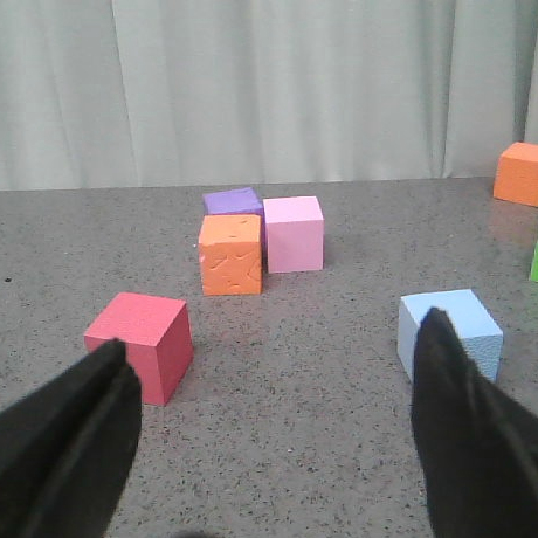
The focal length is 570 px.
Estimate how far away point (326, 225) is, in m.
0.716
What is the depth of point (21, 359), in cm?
50.8
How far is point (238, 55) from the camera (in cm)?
75.5
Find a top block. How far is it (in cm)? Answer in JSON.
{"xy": [528, 166], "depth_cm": 72.3}
